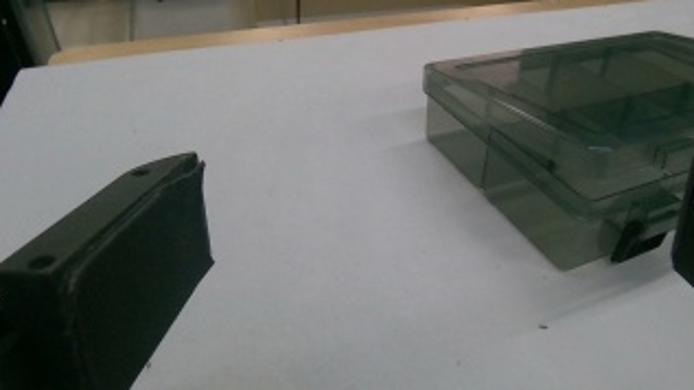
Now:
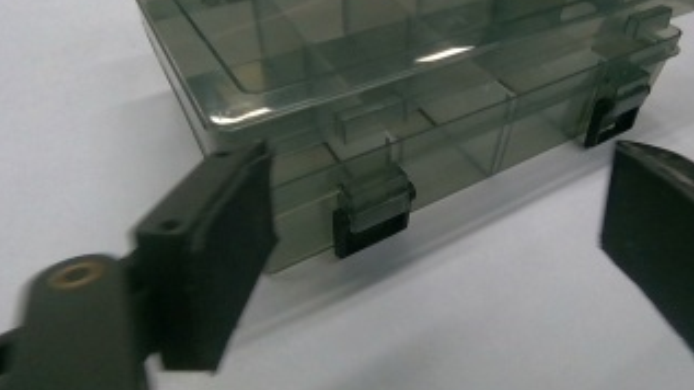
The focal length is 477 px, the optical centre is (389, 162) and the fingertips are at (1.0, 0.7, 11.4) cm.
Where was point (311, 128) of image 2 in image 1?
[642, 156]
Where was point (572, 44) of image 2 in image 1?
out of view
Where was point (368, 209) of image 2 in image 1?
[657, 221]
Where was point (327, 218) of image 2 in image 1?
[606, 230]
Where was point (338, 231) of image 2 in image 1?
[627, 238]
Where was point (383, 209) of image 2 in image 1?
[663, 223]
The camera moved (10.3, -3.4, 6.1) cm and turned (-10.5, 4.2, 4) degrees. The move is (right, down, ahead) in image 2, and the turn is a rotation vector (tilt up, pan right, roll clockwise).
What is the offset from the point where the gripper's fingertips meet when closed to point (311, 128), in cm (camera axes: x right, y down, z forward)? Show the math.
Match in image 1: (642, 156)
Lens distortion: small
With the camera's turn undone = (642, 156) rotated by (10.5, -4.2, -4) degrees = (600, 53)
Disparity in x = 600 - 311 = 289 px
Pixels from centre = 600 - 389 = 211 px
Depth = (focal length * move right - pixels from centre * move ahead) / disparity = (477 * 10.3 - 211 * 6.1) / 289 = (4913.1 - 1287.1) / 289 = 3626 / 289 = 12.5 cm
Right of the camera = (x - centre x) * depth / focal length = (311 - 389) * 12.5 / 477 = -2.0 cm
Down from the camera = (y - centre y) * depth / focal length = (128 - 162) * 12.5 / 477 = -0.9 cm
Offset = (right, down, depth) - fingertips = (-2.0, -0.9, 12.5) - (1.0, 0.7, 11.4) = (-3.0, -1.6, 1.1) cm
Is that point where the fingertips would close? no
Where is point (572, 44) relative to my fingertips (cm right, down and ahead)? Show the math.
Match in image 1: out of view, so can't triangulate
Depth: about 18.4 cm
Right of the camera = (x - centre x) * depth / focal length = (572 - 389) * 18.4 / 477 = 7.1 cm
Down from the camera = (y - centre y) * depth / focal length = (44 - 162) * 18.4 / 477 = -4.6 cm
Offset = (right, down, depth) - fingertips = (7.1, -4.6, 18.4) - (1.0, 0.7, 11.4) = (6.1, -5.3, 7.0) cm
Is that point where the fingertips would close? no
